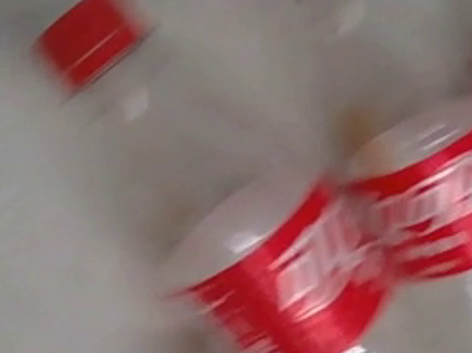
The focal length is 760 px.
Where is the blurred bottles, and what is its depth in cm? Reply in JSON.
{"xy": [290, 277], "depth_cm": 22.1}
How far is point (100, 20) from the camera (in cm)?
20.9
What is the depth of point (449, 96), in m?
0.336
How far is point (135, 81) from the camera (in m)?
0.259
